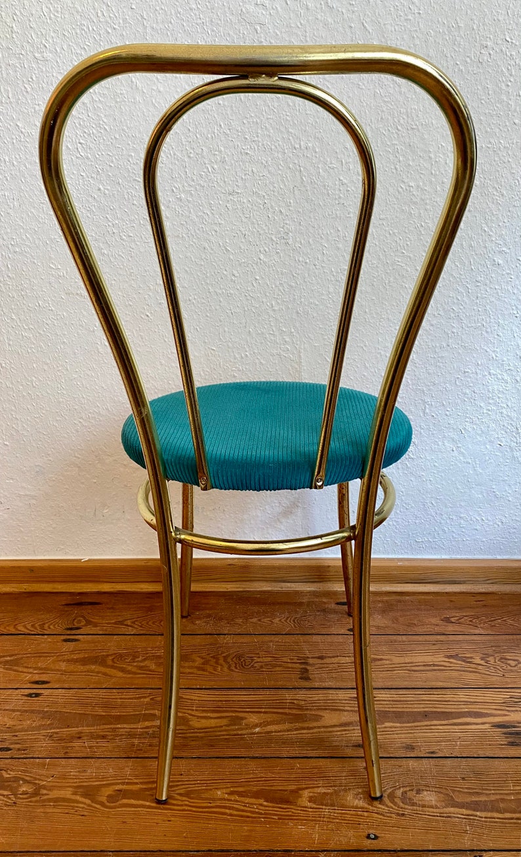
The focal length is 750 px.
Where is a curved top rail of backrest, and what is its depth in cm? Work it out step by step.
Position in the image: (259, 69)
Edge pixels: (39, 140), (454, 237)
Span in the image = √((454 - 39)² + (237 - 140)²) = 426 px
Real span ≈ 41.1 cm
Distance from the camera = focal length · real span / span in the image = 750 · 41.1 / 426 = 72.4 cm
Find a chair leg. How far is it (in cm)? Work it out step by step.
Position in the image: (363, 647)
Edge pixels: (363, 486), (374, 797)
Span in the image = √((374 - 363)² + (797 - 486)²) = 311 px
Real span ≈ 44.0 cm
Distance from the camera = focal length · real span / span in the image = 750 · 44.0 / 311 = 106.1 cm
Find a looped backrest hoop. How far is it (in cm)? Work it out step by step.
Position in the image: (96, 286)
Edge pixels: (250, 50), (374, 795)
Span in the image = √((374 - 250)² + (795 - 50)²) = 755 px
Real span ≈ 79.4 cm
Distance from the camera = focal length · real span / span in the image = 750 · 79.4 / 755 = 78.9 cm
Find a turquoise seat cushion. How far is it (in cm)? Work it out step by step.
Position in the image: (266, 436)
Edge pixels: (122, 436), (409, 433)
Span in the image = √((409 - 122)² + (436 - 433)²) = 287 px
Real span ≈ 39.2 cm
Distance from the camera = focal length · real span / span in the image = 750 · 39.2 / 287 = 102.4 cm
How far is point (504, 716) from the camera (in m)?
1.248
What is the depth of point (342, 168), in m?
1.283
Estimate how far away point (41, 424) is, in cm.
149.7
